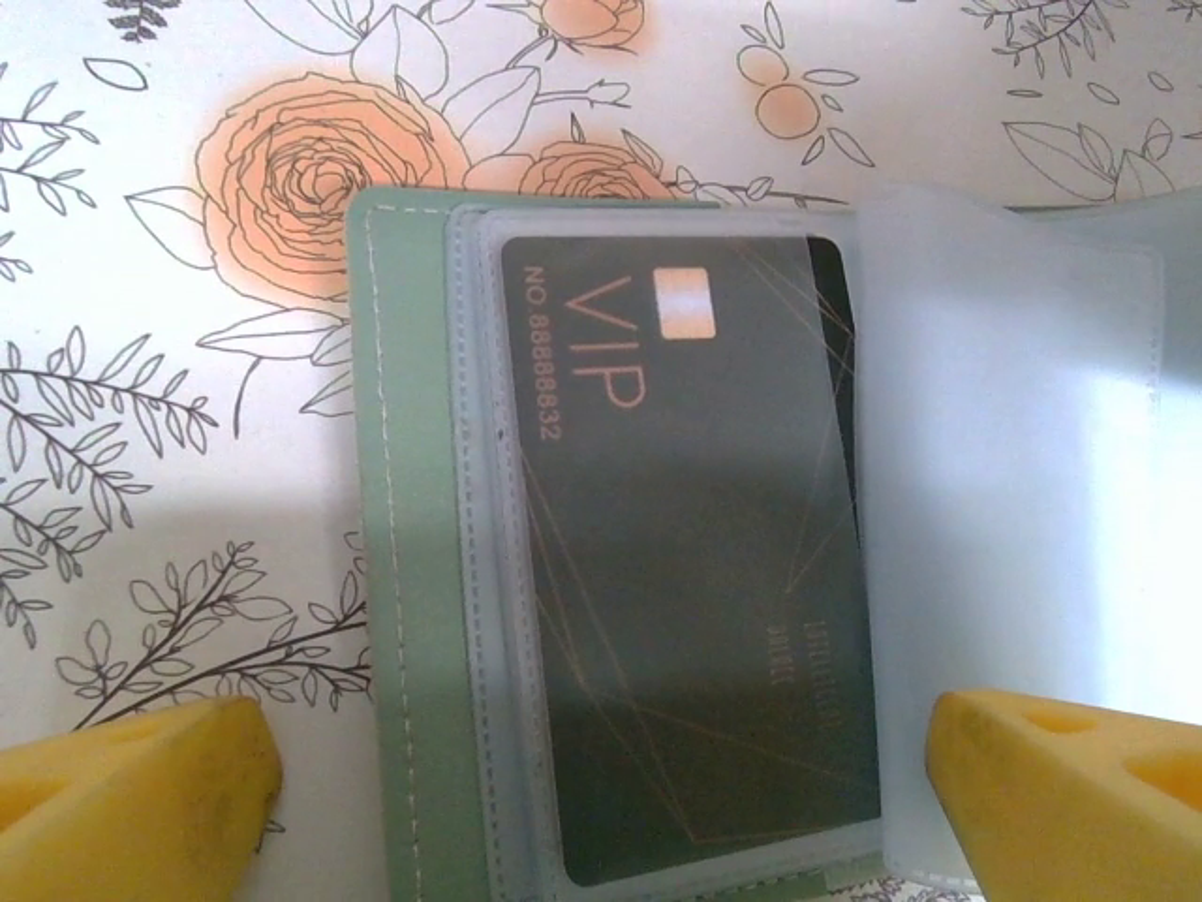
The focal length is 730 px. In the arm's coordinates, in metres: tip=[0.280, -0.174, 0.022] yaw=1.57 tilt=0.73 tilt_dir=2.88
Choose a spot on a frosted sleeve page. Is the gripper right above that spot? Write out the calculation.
Frosted sleeve page: at (1024, 508)
Where the gripper would land: (621, 719)
Offset right in the image ≈ 0.058 m
Offset up in the image ≈ 0.027 m
Image right, in the arm's axes = (cos(yaw), sin(yaw)) = (cos(1.57), sin(1.57)) = (0.001, 1.000)
Image up, in the arm's axes = (-sin(yaw), cos(yaw)) = (-1.000, 0.001)
Move = offset right × image right + offset up × image up = 0.058 × (0.001, 1.000) + 0.027 × (-1.000, 0.001) = (-0.027, 0.058) m
Target = tip + move = (0.280, -0.174) + (-0.027, 0.058) = (0.253, -0.116) m
Distance to move = √((-0.027)² + 0.058²) = 0.064 m
Lined up (within 0.02 m)? 0.064 ≥ 0.02, so no
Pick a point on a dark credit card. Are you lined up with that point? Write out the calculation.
Dark credit card: at (686, 564)
Where the gripper would land: (621, 719)
Offset right in the image ≈ 0.009 m
Offset up in the image ≈ 0.020 m
Image right, in the arm's axes = (cos(yaw), sin(yaw)) = (cos(1.57), sin(1.57)) = (0.001, 1.000)
Image up, in the arm's axes = (-sin(yaw), cos(yaw)) = (-1.000, 0.001)
Move = offset right × image right + offset up × image up = 0.009 × (0.001, 1.000) + 0.020 × (-1.000, 0.001) = (-0.020, 0.009) m
Target = tip + move = (0.280, -0.174) + (-0.020, 0.009) = (0.260, -0.165) m
Distance to move = √((-0.020)² + 0.009²) = 0.022 m
Lined up (within 0.02 m)? 0.022 ≥ 0.02, so no
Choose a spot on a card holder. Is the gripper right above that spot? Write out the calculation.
Card holder: at (404, 564)
Where the gripper would land: (621, 719)
Offset right in the image ≈ -0.028 m
Offset up in the image ≈ 0.020 m
Image right, in the arm's axes = (cos(yaw), sin(yaw)) = (cos(1.57), sin(1.57)) = (0.001, 1.000)
Image up, in the arm's axes = (-sin(yaw), cos(yaw)) = (-1.000, 0.001)
Move = offset right × image right + offset up × image up = -0.028 × (0.001, 1.000) + 0.020 × (-1.000, 0.001) = (-0.020, -0.028) m
Target = tip + move = (0.280, -0.174) + (-0.020, -0.028) = (0.260, -0.202) m
Distance to move = √((-0.020)² + (-0.028)²) = 0.034 m
Lined up (within 0.02 m)? 0.034 ≥ 0.02, so no
